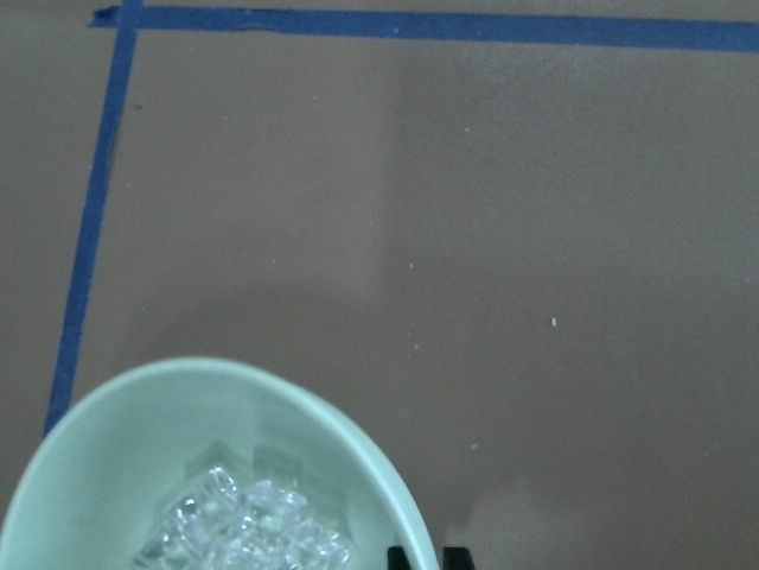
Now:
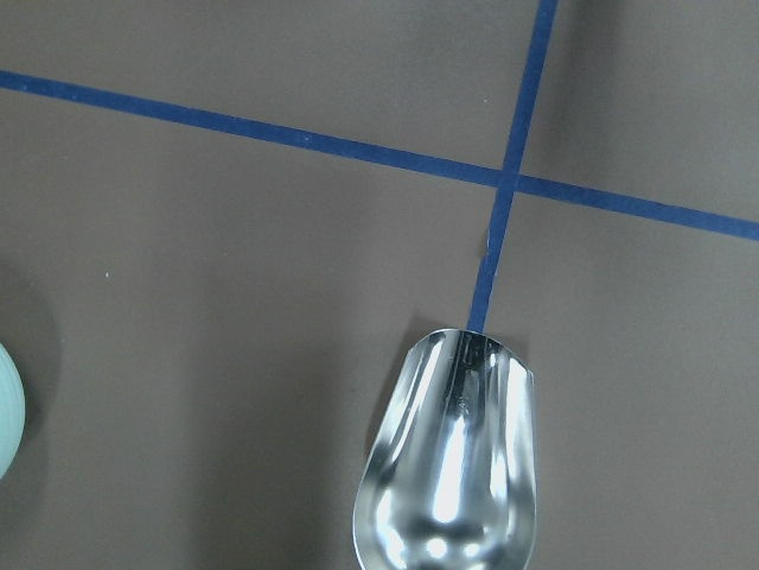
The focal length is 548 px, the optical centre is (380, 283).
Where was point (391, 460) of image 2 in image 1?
out of view
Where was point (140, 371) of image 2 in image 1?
[633, 500]
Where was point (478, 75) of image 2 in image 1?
out of view
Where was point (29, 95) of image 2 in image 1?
[405, 41]
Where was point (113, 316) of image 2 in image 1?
[572, 397]
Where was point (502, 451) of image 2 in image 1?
out of view
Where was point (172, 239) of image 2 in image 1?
[679, 248]
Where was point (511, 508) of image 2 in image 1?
out of view
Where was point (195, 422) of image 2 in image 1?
out of view
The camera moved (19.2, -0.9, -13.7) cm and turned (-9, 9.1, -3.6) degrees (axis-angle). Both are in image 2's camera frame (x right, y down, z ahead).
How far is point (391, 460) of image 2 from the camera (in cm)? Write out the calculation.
Same point in image 1: out of view, so can't triangulate
Depth ~ 30.3 cm
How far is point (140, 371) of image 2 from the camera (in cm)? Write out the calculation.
Same point in image 1: (633, 500)
Lens distortion: small
Without the rotation = (633, 500) rotated by (9, -9.1, 3.6) degrees = (515, 408)
Parallax in x = 515 - 140 = 375 px
Pixels from centre = 515 - 380 = 135 px
Depth = (focal length * move right - pixels from centre * move ahead) / parallax = (548 * 19.2 - 135 * (-13.7)) / 375 = (10521.6 - (-1849.5)) / 375 = 12371.1 / 375 = 33.0 cm
